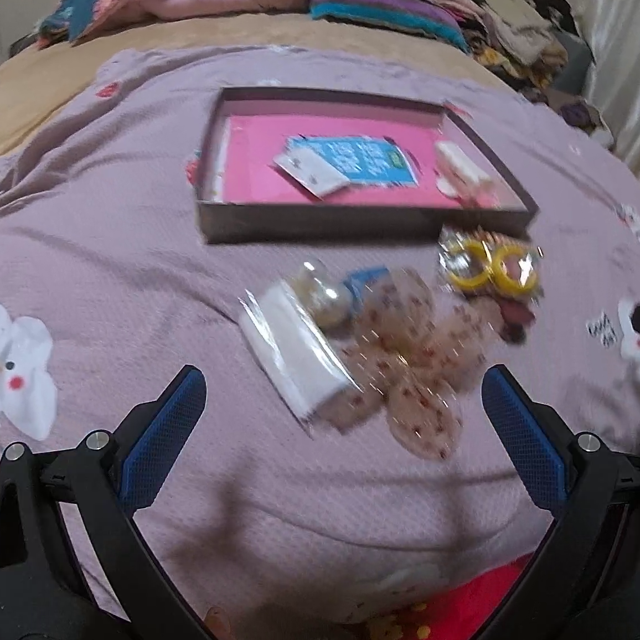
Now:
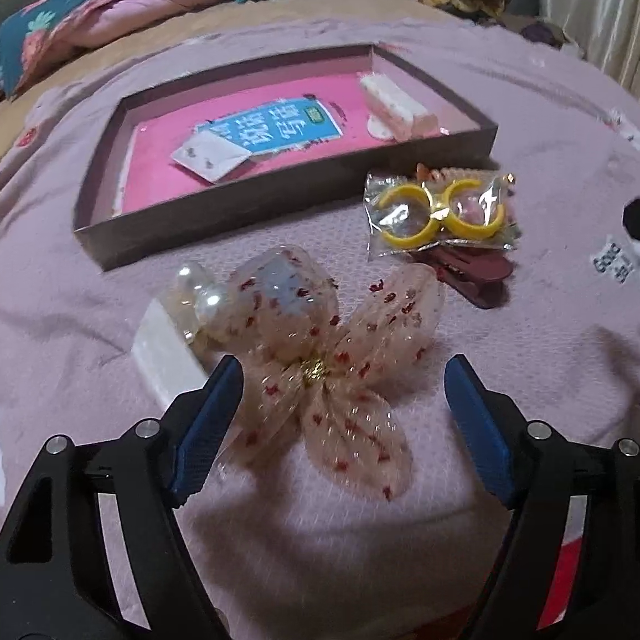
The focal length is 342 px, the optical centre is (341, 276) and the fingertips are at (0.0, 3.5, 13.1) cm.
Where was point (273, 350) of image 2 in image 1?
[384, 339]
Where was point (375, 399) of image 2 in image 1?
[444, 385]
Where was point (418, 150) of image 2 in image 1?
[478, 215]
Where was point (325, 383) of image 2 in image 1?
[409, 369]
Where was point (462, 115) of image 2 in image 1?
[514, 194]
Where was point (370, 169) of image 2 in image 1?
[444, 222]
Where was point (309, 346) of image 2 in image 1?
[407, 341]
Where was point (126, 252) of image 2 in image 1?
[235, 233]
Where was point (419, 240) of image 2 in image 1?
[473, 283]
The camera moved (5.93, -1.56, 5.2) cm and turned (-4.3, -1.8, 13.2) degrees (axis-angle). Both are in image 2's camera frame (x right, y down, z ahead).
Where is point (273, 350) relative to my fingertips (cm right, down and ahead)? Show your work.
In image 1: (384, 339)
Lens distortion: small
Without the rotation = (384, 339) rotated by (4.3, 1.8, -13.2) degrees = (405, 301)
Parallax in x = 405 - 273 = 132 px
Pixels from centre = 405 - 341 = 64 px
Depth = (focal length * move right - pixels from centre * move ahead) / parallax = (342 * 5.93 - 64 * 5.2) / 132 = (2028.06 - 332.8) / 132 = 1695.26 / 132 = 12.8 cm
Right of the camera ≈ -2.7 cm
Down from the camera ≈ 2.9 cm
Offset = (right, down, depth) - fingertips = (-2.7, 2.9, 12.8) - (0.0, 3.5, 13.1) = (-2.7, -0.6, -0.3) cm
Would closing now pinch that exact spot? maybe
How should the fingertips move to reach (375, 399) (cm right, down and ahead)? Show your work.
In image 1: (444, 385)
Lens distortion: too large to triangulate
Estimated depth ≈ 12.5 cm
Right of the camera ≈ 1.3 cm
Down from the camera ≈ 4.7 cm
Offset = (right, down, depth) - fingertips = (1.3, 4.7, 12.5) - (0.0, 3.5, 13.1) = (1.3, 1.2, -0.6) cm
Would closing now pinch that exact spot? maybe
